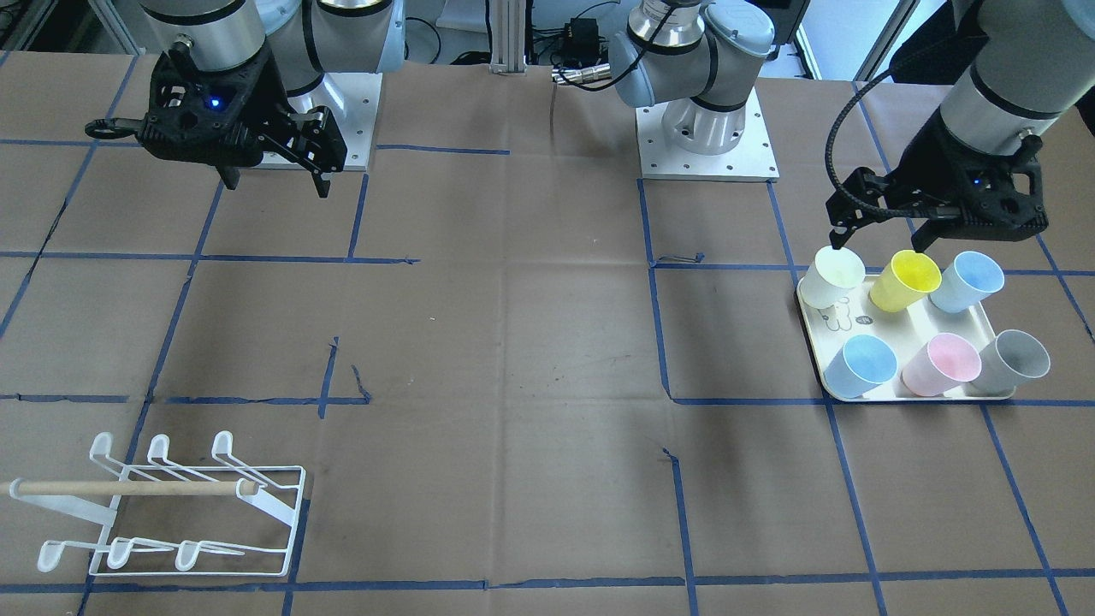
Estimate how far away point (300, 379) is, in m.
0.857
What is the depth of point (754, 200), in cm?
106.4
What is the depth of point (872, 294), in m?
0.958
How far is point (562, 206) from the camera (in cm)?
103.8
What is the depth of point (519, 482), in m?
0.798
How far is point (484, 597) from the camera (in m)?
0.724
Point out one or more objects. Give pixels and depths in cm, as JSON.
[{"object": "yellow plastic cup", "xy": [907, 278], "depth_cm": 93.1}, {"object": "aluminium frame post", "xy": [507, 17], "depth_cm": 109.0}, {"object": "white plastic cup", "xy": [833, 271], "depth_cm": 94.3}, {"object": "white wire cup rack", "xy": [214, 536], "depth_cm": 74.5}, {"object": "pink plastic cup", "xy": [948, 361], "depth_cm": 87.4}, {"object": "grey plastic cup", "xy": [1015, 357], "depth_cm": 87.9}]
